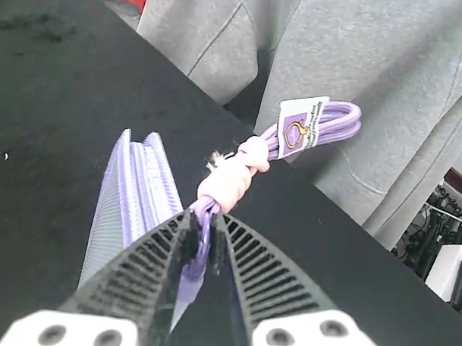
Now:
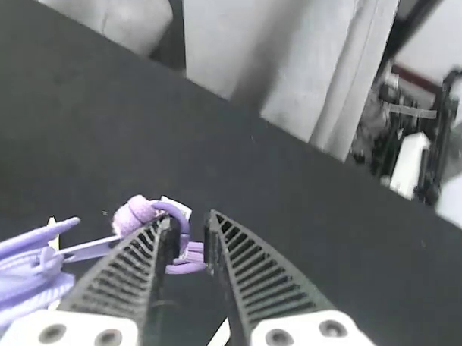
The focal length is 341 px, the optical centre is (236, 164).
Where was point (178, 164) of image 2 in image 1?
[272, 238]
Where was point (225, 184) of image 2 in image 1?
[312, 274]
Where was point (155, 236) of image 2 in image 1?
on the gripper
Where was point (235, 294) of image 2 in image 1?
on the gripper
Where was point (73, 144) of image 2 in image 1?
[184, 188]
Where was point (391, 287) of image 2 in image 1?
out of view
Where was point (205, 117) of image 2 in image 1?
[305, 198]
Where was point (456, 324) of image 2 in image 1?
out of view
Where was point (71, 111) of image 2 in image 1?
[190, 156]
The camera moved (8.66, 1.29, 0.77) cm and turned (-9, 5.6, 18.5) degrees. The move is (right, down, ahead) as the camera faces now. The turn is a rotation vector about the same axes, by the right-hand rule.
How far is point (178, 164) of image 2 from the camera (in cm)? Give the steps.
In image 1: (272, 238)
Lens distortion: small
Without the rotation = (272, 238) rotated by (9, -5.6, -18.5) degrees = (251, 174)
Shift in x = 251 − 178 = 73 px
Pixels from centre = 251 − 236 = 15 px
Depth = (focal length × move right − pixels from centre × move ahead) / shift = (341 × 8.66 − 15 × 0.77) / 73 = (2953.06 − 11.55) / 73 = 2941.51 / 73 = 40.3 cm
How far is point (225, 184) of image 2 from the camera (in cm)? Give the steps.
In image 1: (312, 274)
Lens distortion: small
Without the rotation = (312, 274) rotated by (9, -5.6, -18.5) degrees = (297, 194)
Shift in x = 297 − 225 = 72 px
Pixels from centre = 297 − 236 = 61 px
Depth = (focal length × move right − pixels from centre × move ahead) / shift = (341 × 8.66 − 61 × 0.77) / 72 = (2953.06 − 46.97) / 72 = 2906.09 / 72 = 40.4 cm
